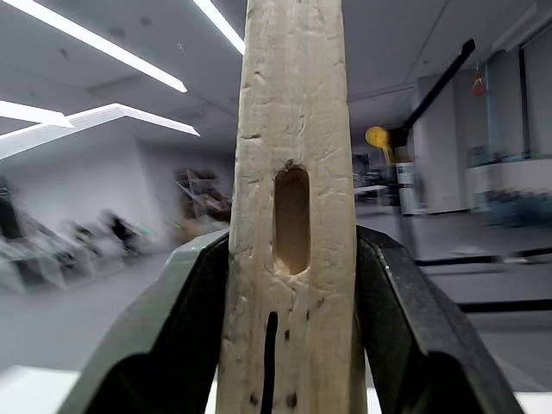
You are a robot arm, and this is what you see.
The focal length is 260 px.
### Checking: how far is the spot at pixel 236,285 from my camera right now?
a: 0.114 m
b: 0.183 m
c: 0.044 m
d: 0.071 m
d

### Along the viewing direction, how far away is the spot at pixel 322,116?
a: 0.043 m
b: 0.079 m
b

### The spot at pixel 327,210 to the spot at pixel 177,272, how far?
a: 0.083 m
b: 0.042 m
b

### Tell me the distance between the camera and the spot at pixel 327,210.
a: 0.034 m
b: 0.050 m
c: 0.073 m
c

